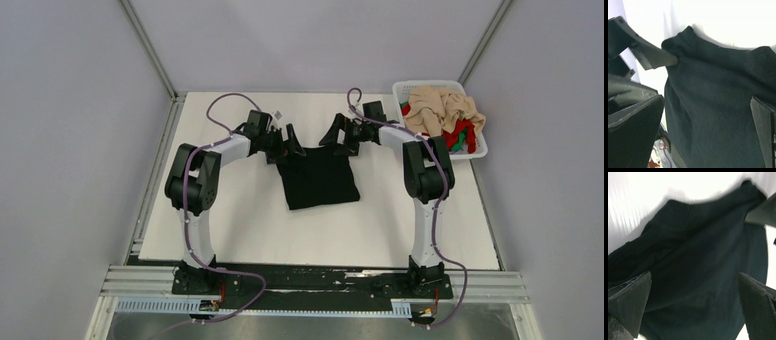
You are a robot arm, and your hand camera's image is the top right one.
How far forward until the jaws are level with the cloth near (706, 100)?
1.4 in.
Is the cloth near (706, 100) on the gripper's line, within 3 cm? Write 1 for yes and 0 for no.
0
